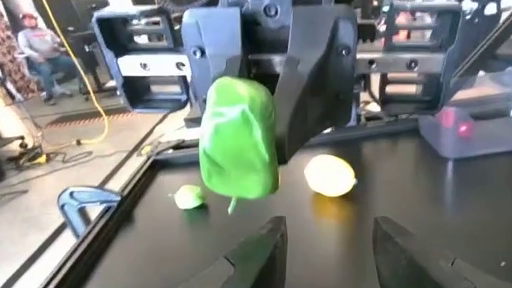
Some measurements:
Query: Which side of the image would the green pepper move toward on its way to the lemon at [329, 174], the left or the right?
A) left
B) right
Result: B
Query: Destination is the green pepper. Moving the lemon there: closer to the camera or farther from the camera?
A) farther
B) closer
Result: B
